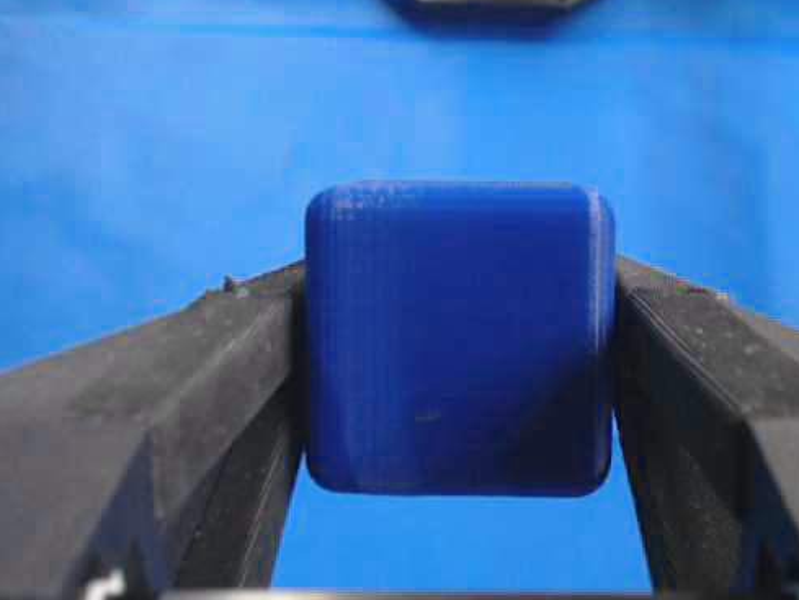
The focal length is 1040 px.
1. how wide would u say the blue block near column 459, row 337 is
1.6 inches
2. What is the distance between the camera and the blue block near column 459, row 337?
5.5 inches
